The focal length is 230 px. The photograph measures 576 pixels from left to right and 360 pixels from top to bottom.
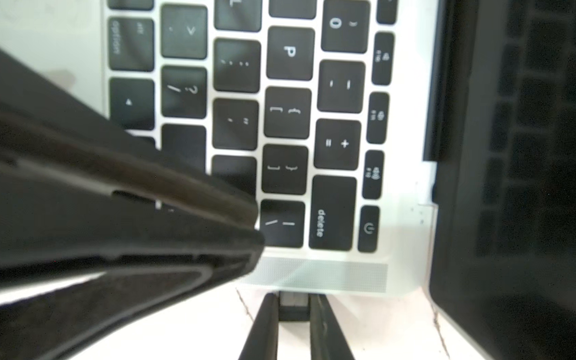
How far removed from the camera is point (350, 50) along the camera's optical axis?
0.076m

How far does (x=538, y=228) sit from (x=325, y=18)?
10.1 cm

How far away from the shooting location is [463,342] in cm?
9.7

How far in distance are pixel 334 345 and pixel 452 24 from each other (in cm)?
10.0

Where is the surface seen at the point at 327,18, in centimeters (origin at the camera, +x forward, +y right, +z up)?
(7.5, 1.3, 5.0)

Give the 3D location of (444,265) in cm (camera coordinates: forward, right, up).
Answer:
(8.3, 5.7, -2.9)

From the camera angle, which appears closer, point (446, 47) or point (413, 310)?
point (446, 47)

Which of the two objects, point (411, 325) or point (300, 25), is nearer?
point (300, 25)

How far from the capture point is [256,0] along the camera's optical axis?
0.243ft

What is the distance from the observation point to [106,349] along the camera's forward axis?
99 mm

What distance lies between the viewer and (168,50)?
77 millimetres

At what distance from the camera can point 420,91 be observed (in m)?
0.078

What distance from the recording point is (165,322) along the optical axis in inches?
3.83

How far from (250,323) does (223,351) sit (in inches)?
0.66

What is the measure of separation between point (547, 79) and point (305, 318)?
0.373ft

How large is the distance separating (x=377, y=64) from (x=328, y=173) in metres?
0.039

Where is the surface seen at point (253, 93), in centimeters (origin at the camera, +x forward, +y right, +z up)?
(7.9, -1.2, 2.8)

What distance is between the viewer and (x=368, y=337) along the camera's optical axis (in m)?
0.097

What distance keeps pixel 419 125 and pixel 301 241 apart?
0.058 m

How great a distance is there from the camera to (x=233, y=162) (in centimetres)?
8.2
